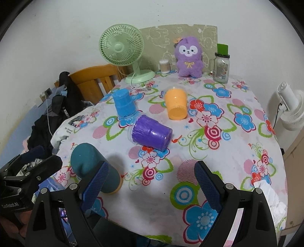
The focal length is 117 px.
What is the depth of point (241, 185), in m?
0.16
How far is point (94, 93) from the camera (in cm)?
90.2
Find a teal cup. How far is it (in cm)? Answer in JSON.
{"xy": [89, 161], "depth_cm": 15.0}
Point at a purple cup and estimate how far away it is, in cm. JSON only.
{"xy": [152, 134], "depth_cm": 23.6}
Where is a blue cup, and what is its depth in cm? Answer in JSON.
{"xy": [124, 105], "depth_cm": 35.1}
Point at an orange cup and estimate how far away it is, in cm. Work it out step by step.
Location: (175, 106)
Endpoints: (165, 106), (187, 102)
Size in the image = √((187 - 165)² + (106 - 102)²) = 22 px
True size ≈ 6.0 cm
Depth = focal length · true size / size in the image = 117 · 6.0 / 22 = 31.9 cm
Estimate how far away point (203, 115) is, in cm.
31.7
